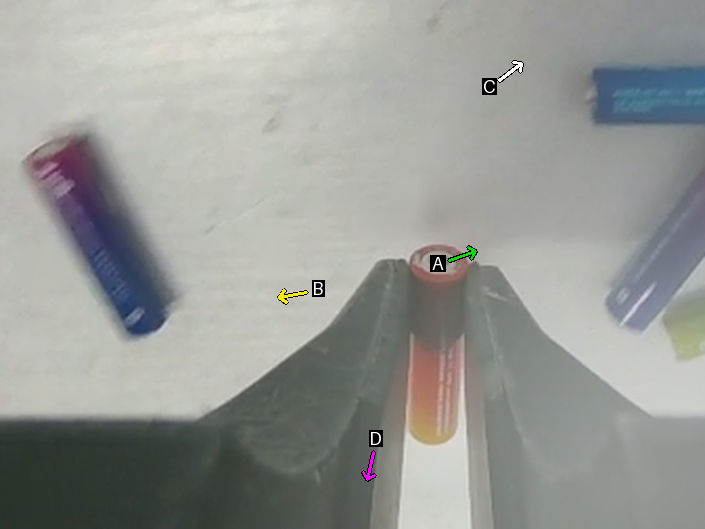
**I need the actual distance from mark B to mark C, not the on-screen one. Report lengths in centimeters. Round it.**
7 centimetres

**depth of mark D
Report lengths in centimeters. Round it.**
8 centimetres

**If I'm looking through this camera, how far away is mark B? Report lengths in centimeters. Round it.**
18 centimetres

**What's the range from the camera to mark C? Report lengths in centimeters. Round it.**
14 centimetres

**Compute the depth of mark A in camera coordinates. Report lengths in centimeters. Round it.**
16 centimetres

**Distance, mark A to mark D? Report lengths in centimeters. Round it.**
9 centimetres

